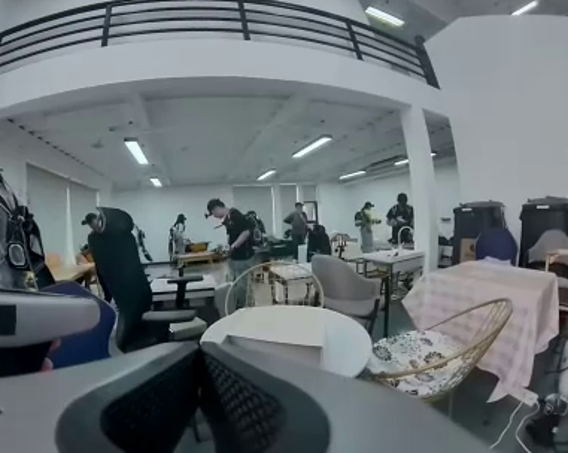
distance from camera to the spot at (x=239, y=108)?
approximately 301.5 cm
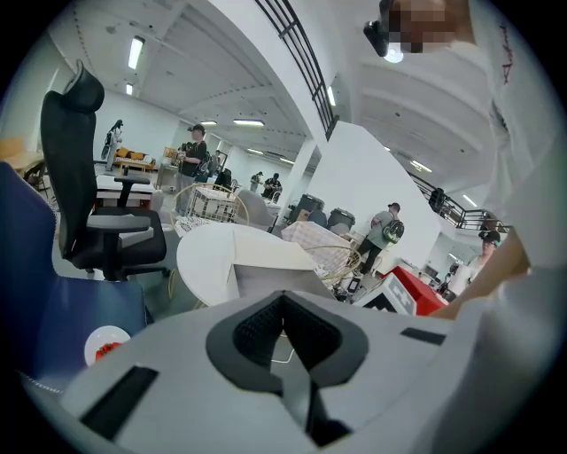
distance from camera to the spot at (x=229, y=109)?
approximately 310.2 cm
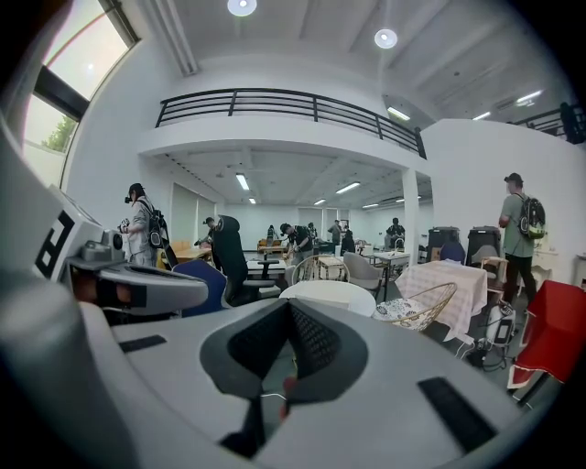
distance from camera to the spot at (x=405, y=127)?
approximately 251.3 cm
